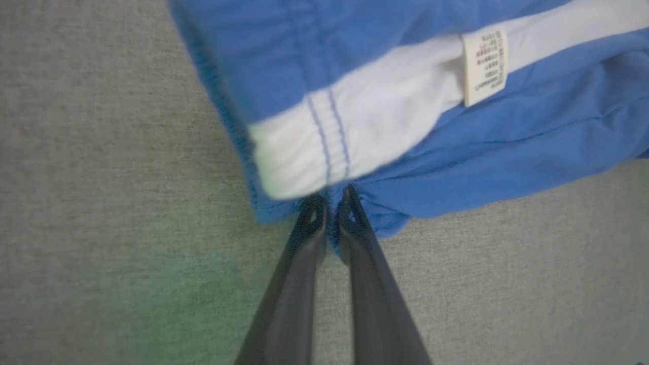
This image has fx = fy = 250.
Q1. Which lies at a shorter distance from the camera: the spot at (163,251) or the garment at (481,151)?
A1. the spot at (163,251)

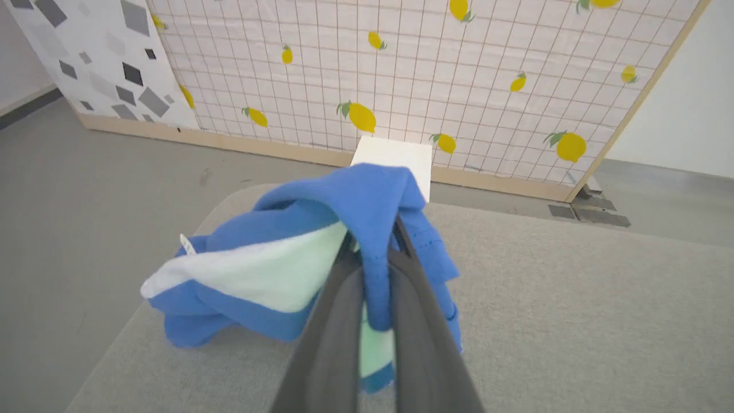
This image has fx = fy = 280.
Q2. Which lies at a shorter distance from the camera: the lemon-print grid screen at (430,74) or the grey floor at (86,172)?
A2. the lemon-print grid screen

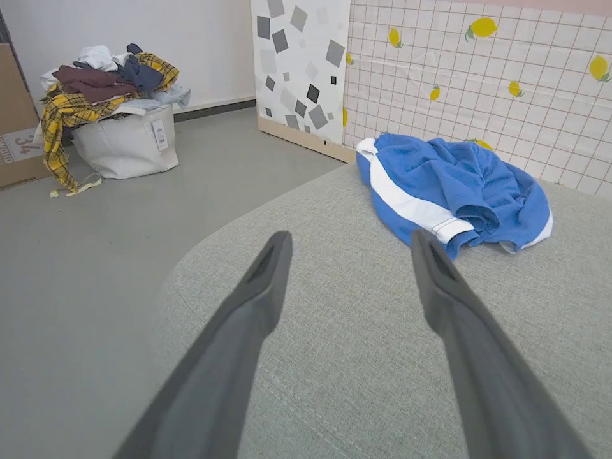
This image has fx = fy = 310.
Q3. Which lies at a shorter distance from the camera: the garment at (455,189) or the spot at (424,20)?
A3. the garment at (455,189)

